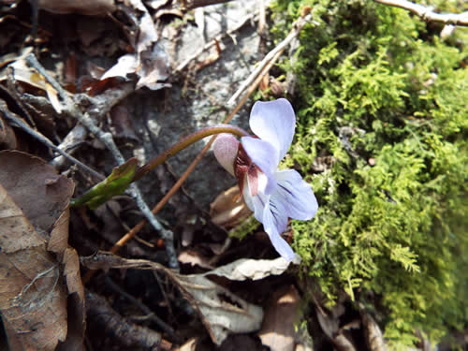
What's the biggest dimension of the bare stick at (192, 165) (inches)? Round it. Number only.
2

